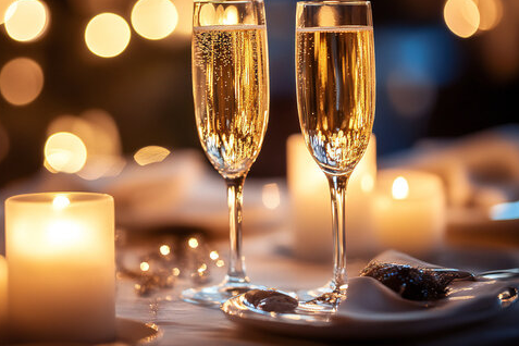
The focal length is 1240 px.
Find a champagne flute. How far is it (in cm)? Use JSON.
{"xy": [334, 108], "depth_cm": 92.1}
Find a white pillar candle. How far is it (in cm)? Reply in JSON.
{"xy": [320, 202], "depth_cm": 112.4}
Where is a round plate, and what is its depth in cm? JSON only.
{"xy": [382, 311], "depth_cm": 81.0}
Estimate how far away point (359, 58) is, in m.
0.927
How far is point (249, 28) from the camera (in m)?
0.959
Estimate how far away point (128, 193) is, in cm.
122.0
